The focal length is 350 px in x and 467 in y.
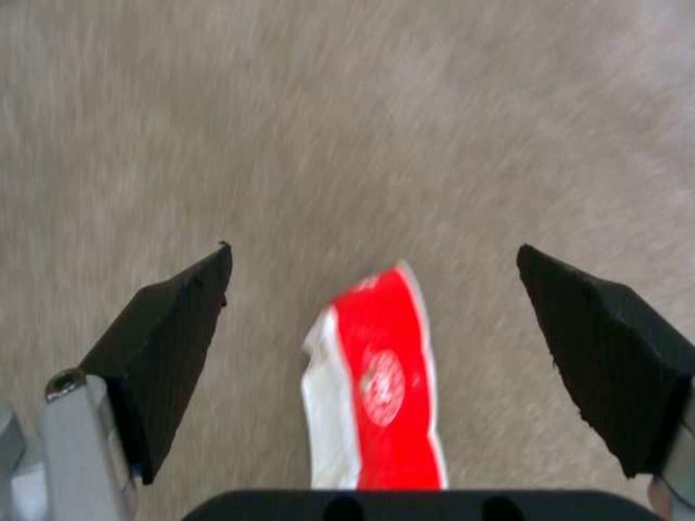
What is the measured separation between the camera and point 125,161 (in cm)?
32.5

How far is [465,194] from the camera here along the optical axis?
1.222ft

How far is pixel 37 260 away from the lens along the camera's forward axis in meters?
0.294

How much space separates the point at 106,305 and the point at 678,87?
696 mm

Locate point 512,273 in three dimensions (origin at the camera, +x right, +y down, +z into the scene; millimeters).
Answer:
(169, 10, 360)

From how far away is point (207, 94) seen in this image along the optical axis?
1.159ft

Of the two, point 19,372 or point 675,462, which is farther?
point 19,372

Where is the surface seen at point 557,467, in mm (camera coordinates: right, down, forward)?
(194, 143, 321)

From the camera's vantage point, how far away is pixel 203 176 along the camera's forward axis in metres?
0.333

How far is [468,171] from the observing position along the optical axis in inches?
14.96

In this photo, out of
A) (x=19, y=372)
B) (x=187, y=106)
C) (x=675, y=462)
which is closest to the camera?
(x=675, y=462)

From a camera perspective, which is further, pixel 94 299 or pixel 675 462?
pixel 94 299

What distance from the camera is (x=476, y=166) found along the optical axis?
0.383m

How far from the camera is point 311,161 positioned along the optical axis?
0.354 metres

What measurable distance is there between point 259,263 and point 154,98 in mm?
164

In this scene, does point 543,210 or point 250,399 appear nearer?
point 250,399

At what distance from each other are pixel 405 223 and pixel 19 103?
14.56 inches

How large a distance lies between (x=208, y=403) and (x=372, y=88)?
0.287 meters

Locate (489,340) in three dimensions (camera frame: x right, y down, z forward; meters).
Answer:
(0.137, 0.058, 0.339)

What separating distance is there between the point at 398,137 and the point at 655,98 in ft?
1.181

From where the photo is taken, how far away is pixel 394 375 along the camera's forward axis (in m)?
0.263

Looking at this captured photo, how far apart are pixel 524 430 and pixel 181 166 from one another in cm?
37.1

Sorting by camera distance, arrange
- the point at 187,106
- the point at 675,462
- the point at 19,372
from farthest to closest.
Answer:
the point at 187,106 > the point at 19,372 > the point at 675,462
